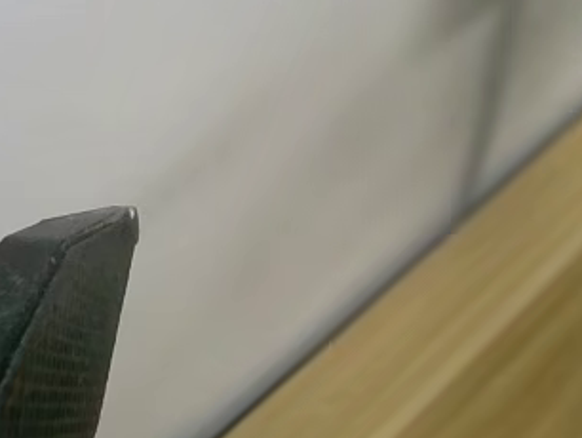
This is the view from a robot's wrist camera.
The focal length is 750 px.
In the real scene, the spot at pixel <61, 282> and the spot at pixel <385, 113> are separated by 22.6 cm, point to point.
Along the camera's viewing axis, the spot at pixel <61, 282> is 7.8 cm out.
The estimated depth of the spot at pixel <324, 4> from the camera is 23.1 cm.
